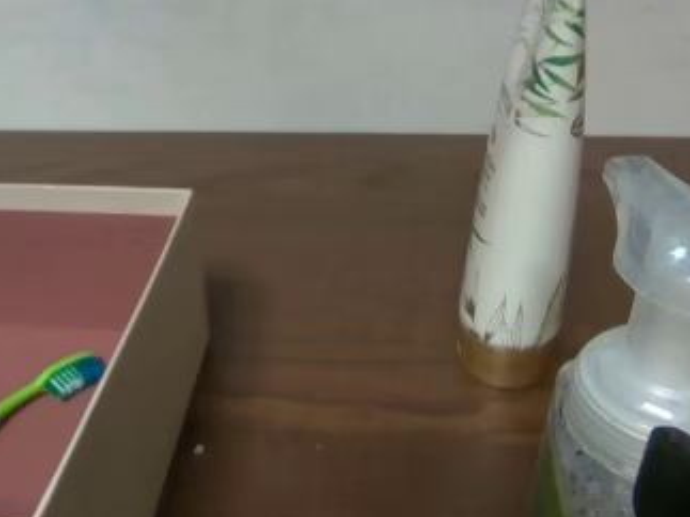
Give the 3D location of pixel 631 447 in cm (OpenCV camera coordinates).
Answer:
(6.5, 4.3, 16.6)

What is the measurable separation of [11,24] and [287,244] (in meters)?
0.327

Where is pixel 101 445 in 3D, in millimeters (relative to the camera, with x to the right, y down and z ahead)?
(-77, 59, 215)

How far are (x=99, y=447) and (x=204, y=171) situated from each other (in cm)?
35.9

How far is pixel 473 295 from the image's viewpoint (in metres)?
0.335

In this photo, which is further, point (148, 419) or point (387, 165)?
point (387, 165)

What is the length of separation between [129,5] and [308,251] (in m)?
0.274

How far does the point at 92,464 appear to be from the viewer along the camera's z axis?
209 mm

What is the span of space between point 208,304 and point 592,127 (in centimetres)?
37.9

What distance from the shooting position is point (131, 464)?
24.5 cm

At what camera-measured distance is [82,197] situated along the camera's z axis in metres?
0.330

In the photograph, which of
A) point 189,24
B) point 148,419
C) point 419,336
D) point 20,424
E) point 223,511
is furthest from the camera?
point 189,24

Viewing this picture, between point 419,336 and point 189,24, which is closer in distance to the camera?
point 419,336

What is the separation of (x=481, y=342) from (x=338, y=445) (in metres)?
0.084

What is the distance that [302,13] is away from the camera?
0.550m

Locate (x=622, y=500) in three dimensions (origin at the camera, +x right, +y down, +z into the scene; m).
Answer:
(0.064, 0.056, 0.169)

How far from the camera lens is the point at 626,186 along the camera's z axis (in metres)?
0.177

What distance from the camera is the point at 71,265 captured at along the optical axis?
351mm

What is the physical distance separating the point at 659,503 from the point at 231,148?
520mm

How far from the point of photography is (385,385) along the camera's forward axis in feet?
1.154

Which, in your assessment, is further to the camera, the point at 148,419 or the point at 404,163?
the point at 404,163

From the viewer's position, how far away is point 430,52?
22.29 inches

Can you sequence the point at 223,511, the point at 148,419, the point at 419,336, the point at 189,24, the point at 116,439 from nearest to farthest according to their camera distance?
the point at 116,439 < the point at 148,419 < the point at 223,511 < the point at 419,336 < the point at 189,24
